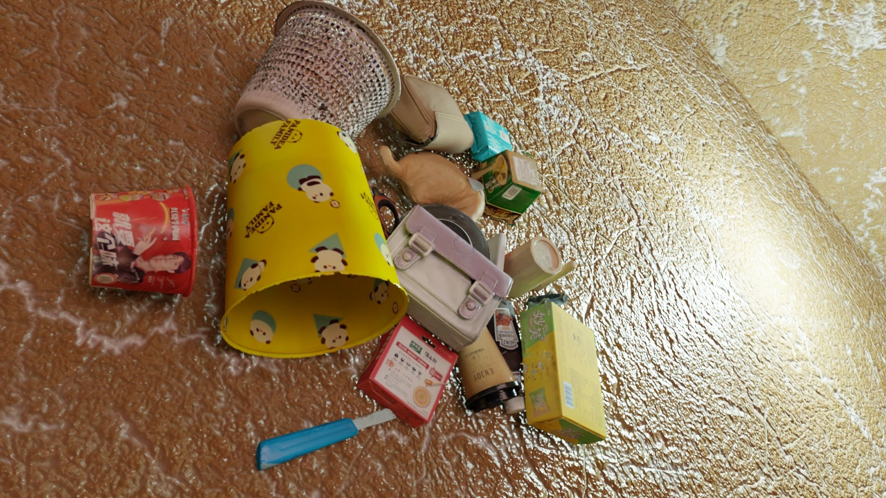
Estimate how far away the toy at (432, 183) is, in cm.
113.8
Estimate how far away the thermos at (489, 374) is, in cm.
101.5
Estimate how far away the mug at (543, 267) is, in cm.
118.5
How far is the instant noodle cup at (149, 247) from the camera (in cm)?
75.2
